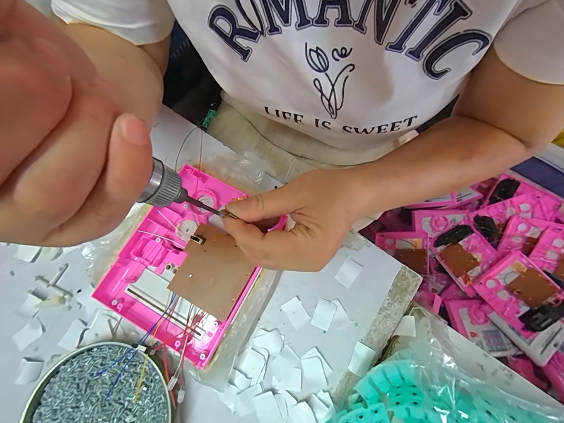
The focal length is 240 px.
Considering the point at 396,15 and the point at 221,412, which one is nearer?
the point at 396,15

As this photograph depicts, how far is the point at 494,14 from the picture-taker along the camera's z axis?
0.150 meters

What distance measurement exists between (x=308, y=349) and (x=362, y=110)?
0.245 meters

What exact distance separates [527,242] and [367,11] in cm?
77.3

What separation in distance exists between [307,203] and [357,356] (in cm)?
18.5

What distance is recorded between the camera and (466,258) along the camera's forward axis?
0.641 metres

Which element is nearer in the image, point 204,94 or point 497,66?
point 497,66

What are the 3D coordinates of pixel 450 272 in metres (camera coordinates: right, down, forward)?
(0.448, 0.162, 0.637)

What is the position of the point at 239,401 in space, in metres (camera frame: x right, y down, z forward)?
(-0.043, 0.190, 0.240)

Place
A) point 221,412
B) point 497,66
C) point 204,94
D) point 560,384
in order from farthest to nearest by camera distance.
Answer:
1. point 204,94
2. point 560,384
3. point 221,412
4. point 497,66

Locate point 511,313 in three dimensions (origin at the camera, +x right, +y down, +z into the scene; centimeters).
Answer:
(54.6, 24.2, 57.1)

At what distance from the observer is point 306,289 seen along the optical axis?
0.274 m

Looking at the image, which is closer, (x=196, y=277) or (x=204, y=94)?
(x=196, y=277)

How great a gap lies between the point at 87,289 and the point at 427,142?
0.413 m

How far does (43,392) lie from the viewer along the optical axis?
23.4cm

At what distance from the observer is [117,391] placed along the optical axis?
241 millimetres

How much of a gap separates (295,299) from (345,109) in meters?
0.202

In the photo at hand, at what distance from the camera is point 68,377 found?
0.765ft

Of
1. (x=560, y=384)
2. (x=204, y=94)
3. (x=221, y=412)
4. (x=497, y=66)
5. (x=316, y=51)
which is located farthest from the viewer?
(x=204, y=94)

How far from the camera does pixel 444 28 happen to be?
0.163 metres

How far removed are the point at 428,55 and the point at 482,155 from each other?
12.5cm

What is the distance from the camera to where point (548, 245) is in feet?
1.993

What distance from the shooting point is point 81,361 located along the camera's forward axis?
238 mm
